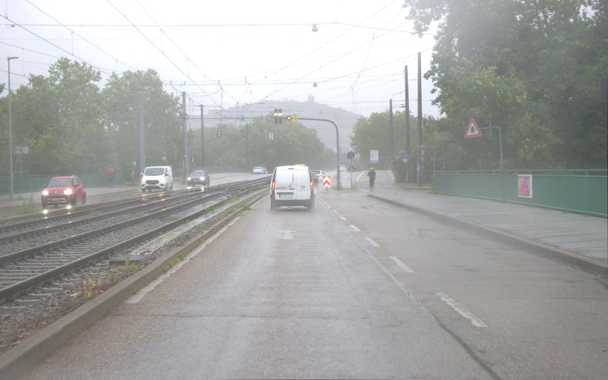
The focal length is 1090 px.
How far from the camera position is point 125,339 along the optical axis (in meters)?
9.75

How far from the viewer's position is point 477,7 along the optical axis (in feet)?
211

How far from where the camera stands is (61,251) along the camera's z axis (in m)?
21.3

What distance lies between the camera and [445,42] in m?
74.0

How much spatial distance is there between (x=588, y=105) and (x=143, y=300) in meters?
53.6

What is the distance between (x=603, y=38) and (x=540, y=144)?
14506 mm

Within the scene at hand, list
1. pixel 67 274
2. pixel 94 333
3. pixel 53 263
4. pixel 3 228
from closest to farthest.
pixel 94 333, pixel 67 274, pixel 53 263, pixel 3 228

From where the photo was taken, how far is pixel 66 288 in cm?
1434

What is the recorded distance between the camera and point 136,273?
15542mm

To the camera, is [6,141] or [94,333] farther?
[6,141]

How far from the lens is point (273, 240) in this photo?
953 inches

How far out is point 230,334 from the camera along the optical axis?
10.1 metres

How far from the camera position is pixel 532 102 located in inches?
2133

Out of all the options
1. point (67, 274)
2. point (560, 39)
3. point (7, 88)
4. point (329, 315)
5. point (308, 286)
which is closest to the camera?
point (329, 315)

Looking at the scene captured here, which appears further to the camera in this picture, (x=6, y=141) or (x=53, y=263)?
(x=6, y=141)

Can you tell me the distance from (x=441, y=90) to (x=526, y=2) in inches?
278

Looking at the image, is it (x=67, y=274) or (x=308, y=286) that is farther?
(x=67, y=274)

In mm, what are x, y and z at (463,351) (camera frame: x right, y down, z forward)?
(1390, 1418, 9359)

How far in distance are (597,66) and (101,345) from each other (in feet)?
178

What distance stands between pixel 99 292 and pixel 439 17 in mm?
53962

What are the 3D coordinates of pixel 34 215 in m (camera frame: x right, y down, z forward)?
(-9.25, 1.00, 37.61)

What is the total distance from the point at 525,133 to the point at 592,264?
36.7m

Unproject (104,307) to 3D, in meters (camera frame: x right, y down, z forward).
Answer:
(-2.02, 1.23, 11.10)
